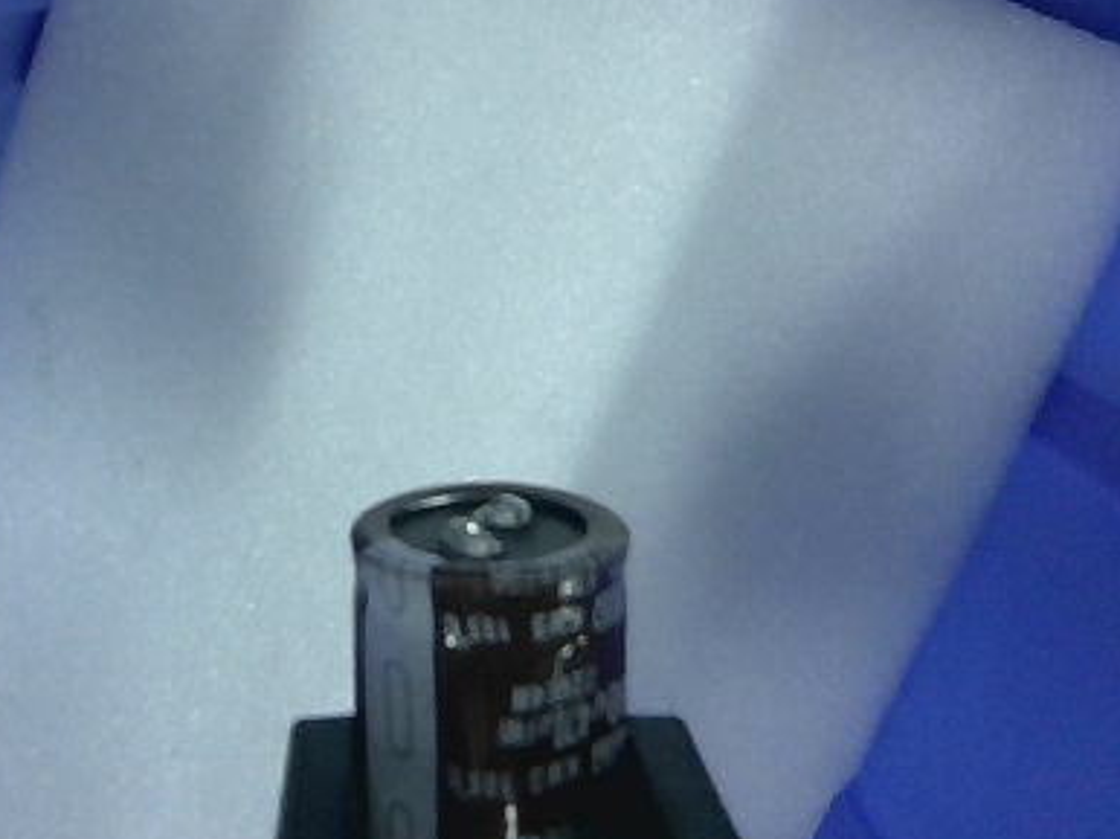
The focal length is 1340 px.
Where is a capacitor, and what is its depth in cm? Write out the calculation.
Position in the image: (486, 584)
Edges: (364, 740), (622, 740)
Span in pixels = 622 - 364 = 258 px
Actual span ~ 2.6 cm
Depth = focal length * actual span / span in pixels = 1340 * 2.6 / 258 = 13.5 cm
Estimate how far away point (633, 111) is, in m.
0.242
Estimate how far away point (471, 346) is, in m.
0.250
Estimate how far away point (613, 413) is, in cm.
25.5
